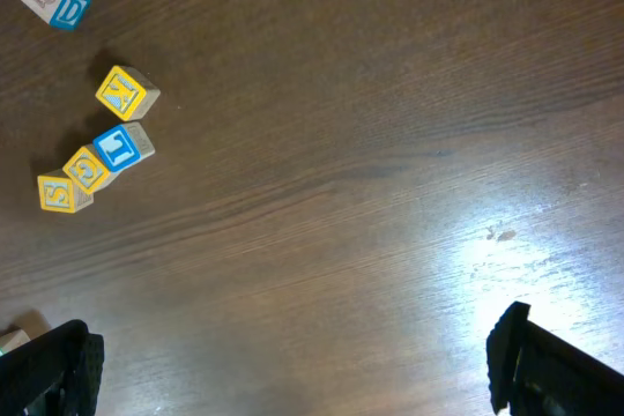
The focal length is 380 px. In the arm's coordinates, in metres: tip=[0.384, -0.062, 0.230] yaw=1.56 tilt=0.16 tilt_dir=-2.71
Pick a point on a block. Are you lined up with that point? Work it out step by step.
Block: pixel (62, 195)
Going straight down, the gripper lands at: (296, 168)
Error right in the image: about -0.198 m
Error up in the image: about -0.020 m
Image right, in the arm's axes = (cos(yaw), sin(yaw)) = (cos(1.56), sin(1.56)) = (0.011, 1.000)
Image up, in the arm's axes = (-sin(yaw), cos(yaw)) = (-1.000, 0.011)
Move = error right * image right + error up * image up = -0.198 * (0.011, 1.000) + (-0.020) * (-1.000, 0.011) = (0.018, -0.198) m
Target = tip + move = (0.384, -0.062) + (0.018, -0.198) = (0.402, -0.260) m
Distance to move = sqrt(0.018^2 + (-0.198)^2) = 0.199 m
Lined up (within 0.02 m)? 0.199 >= 0.02, so no
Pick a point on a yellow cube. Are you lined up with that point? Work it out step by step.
Yellow cube: pixel (86, 169)
Going straight down, the gripper lands at: (296, 168)
Error right in the image: about -0.173 m
Error up in the image: about 0.003 m
Image right, in the arm's axes = (cos(yaw), sin(yaw)) = (cos(1.56), sin(1.56)) = (0.011, 1.000)
Image up, in the arm's axes = (-sin(yaw), cos(yaw)) = (-1.000, 0.011)
Move = error right * image right + error up * image up = -0.173 * (0.011, 1.000) + 0.003 * (-1.000, 0.011) = (-0.005, -0.173) m
Target = tip + move = (0.384, -0.062) + (-0.005, -0.173) = (0.379, -0.235) m
Distance to move = sqrt((-0.005)^2 + (-0.173)^2) = 0.173 m
Lined up (within 0.02 m)? 0.173 >= 0.02, so no
